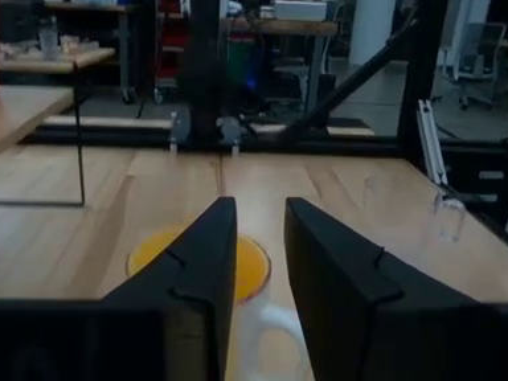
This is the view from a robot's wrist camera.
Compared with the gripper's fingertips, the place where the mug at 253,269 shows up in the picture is lower.
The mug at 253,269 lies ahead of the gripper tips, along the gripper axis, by 0.127 meters.
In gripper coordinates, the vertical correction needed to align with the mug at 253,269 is 0.106 meters down.
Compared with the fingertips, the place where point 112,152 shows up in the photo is higher.
